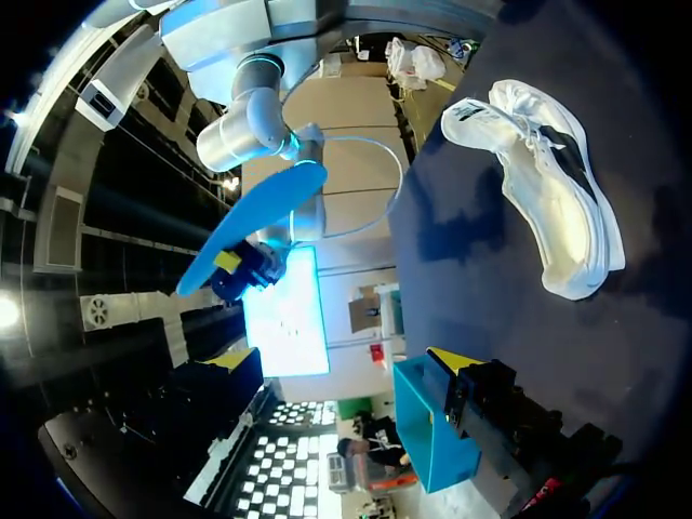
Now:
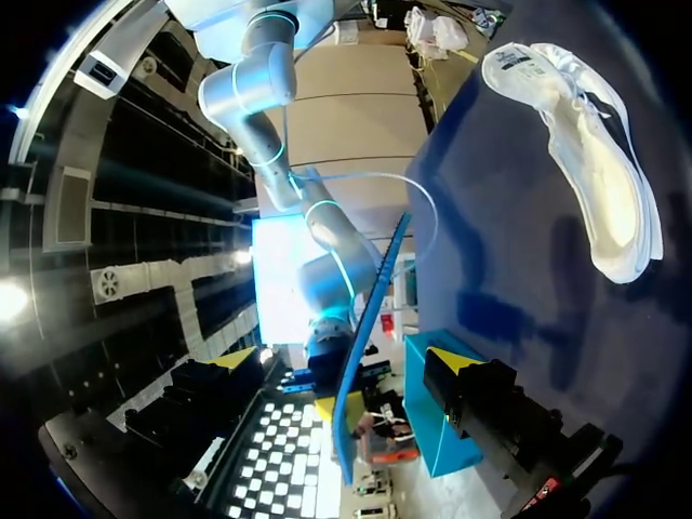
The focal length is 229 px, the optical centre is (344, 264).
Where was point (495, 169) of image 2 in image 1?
[467, 201]
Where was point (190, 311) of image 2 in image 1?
[180, 344]
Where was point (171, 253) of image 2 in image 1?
[159, 285]
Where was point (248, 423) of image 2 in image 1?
[242, 455]
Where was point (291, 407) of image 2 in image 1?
[285, 440]
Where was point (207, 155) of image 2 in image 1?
[195, 187]
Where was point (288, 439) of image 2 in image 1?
[284, 472]
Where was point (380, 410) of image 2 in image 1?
[375, 436]
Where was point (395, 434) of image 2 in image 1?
[392, 462]
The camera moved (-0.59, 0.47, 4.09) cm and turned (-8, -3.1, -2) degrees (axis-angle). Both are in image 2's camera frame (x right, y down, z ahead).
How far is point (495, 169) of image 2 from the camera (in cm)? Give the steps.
In image 1: (467, 201)
Lens distortion: too large to triangulate
Estimated depth ~ 34.8 cm
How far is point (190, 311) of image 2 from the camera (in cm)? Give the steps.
In image 1: (180, 344)
Lens distortion: too large to triangulate
Estimated depth ~ 473.7 cm
